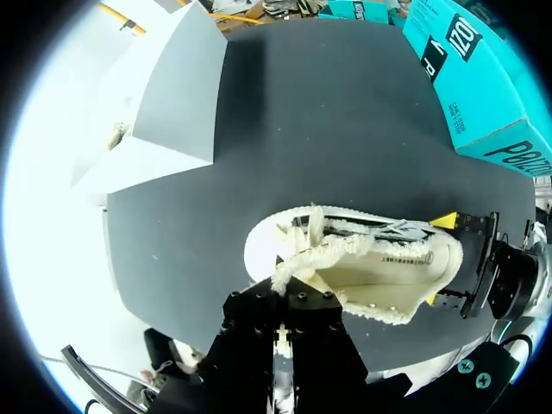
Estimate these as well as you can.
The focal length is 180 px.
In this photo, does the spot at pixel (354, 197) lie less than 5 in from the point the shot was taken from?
no
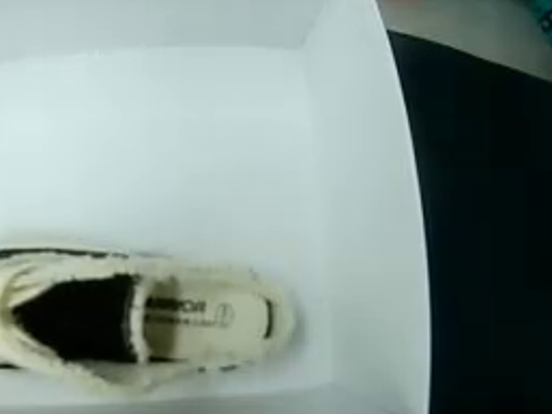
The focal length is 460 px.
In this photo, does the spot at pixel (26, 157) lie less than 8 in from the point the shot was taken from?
no
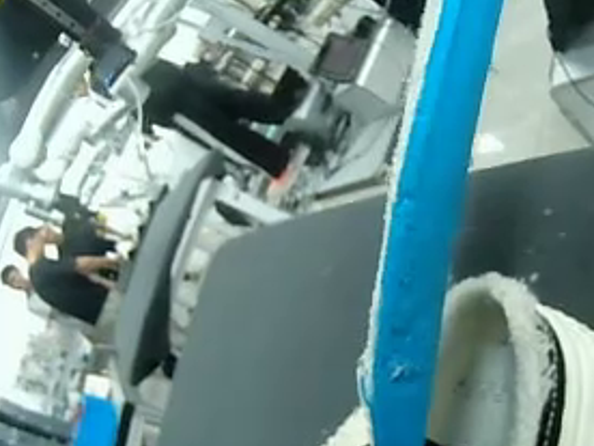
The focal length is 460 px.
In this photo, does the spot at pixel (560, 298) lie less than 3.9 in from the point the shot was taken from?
no
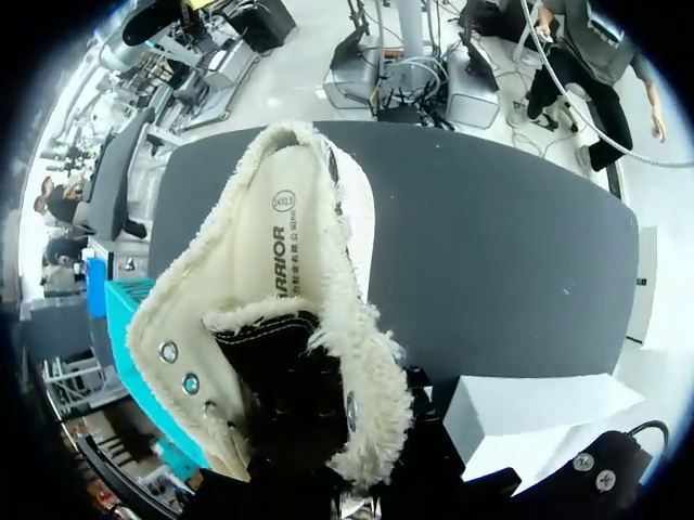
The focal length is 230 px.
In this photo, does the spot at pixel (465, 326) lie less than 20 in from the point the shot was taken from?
yes
